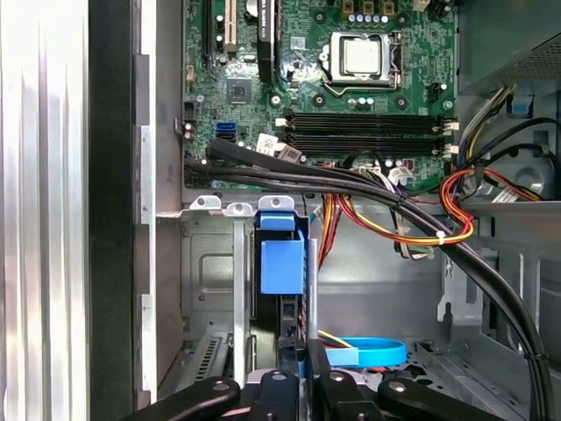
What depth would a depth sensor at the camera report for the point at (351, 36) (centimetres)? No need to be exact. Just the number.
31
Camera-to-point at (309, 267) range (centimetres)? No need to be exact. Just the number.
18
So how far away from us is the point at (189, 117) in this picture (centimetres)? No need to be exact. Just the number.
30
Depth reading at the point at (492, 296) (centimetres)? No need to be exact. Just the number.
22
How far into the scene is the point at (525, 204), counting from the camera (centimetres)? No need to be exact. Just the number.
22
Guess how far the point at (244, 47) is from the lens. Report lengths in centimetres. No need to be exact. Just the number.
31
